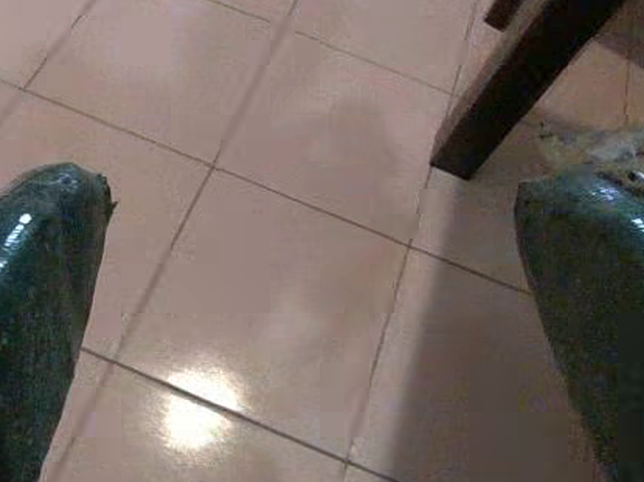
Depth estimate for the dark table leg located at (550,20), please. ~655 millimeters
Is the spot at pixel (250,253) at a shallower depth than the spot at pixel (280,13)? yes
Would you say the spot at pixel (157,281) or the spot at pixel (419,168) is farther from the camera? the spot at pixel (419,168)
From where this photo was taken, how far away is the spot at pixel (407,197)? ~905 millimeters
Straight-line distance, the dark table leg located at (550,20) to the spot at pixel (407,197)? ~321 millimeters
For this image, determine the depth of the spot at pixel (67,61). ~888 millimeters
what is distance of the spot at pixel (475,39) to the camera ~1060 millimeters
